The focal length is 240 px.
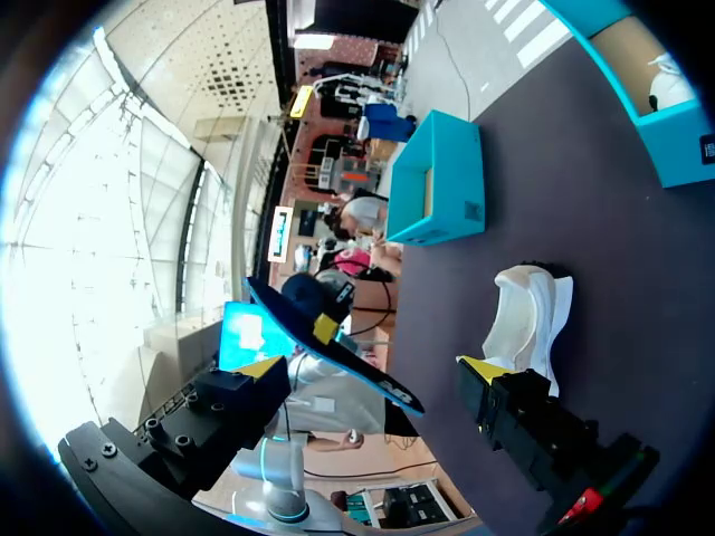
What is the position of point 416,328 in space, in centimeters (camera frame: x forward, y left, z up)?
(82.8, -15.5, -19.5)

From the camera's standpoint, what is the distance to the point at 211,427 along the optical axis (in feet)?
0.16

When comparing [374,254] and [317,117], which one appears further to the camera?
[317,117]

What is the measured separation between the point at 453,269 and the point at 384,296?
267.2cm

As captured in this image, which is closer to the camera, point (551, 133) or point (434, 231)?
point (551, 133)

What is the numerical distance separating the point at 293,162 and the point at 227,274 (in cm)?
388.6

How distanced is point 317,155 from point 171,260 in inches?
201.30

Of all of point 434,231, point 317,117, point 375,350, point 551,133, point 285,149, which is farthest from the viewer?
point 285,149

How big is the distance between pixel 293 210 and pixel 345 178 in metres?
2.41

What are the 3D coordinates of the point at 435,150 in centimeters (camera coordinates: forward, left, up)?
(45.5, -13.7, 27.5)

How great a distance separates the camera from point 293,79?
4.65 meters

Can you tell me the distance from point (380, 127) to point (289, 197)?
448.5cm

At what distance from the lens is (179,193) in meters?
4.02

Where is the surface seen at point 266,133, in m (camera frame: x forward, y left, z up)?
(5.742, 3.277, 4.346)

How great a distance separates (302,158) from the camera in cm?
635.8

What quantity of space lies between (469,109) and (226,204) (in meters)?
6.24

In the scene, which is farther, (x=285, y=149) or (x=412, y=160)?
(x=285, y=149)

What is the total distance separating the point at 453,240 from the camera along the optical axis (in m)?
0.63

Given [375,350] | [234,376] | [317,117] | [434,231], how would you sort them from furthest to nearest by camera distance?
[317,117], [375,350], [434,231], [234,376]

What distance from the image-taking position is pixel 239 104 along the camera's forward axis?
4.42m

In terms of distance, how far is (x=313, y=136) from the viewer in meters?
6.20

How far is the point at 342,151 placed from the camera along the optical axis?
6.09 m

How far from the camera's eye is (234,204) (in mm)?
5534
